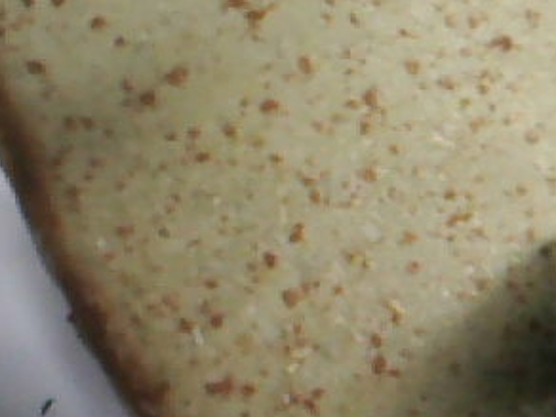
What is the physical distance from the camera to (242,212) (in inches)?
4.68

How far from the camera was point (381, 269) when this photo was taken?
12.2 cm

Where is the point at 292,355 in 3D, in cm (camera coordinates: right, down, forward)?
(0.2, 1.8, 12.0)

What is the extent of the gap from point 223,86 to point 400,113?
24 millimetres

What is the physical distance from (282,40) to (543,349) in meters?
0.054

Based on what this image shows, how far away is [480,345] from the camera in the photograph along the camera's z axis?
12.5 centimetres

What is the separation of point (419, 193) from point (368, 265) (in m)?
0.012

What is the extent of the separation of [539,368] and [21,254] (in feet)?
0.261

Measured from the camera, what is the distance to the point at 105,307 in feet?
0.385

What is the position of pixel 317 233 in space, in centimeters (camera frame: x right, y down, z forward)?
(0.5, 0.3, 12.0)

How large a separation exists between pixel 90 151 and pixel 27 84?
0.011 meters

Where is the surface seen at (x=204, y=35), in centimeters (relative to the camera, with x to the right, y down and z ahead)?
(-0.9, -2.2, 11.9)

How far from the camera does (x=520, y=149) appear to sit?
0.421ft

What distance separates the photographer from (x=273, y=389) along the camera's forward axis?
0.392ft

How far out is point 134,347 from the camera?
4.63 inches

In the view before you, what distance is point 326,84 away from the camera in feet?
0.402

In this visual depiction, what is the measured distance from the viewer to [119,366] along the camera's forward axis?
0.389 feet
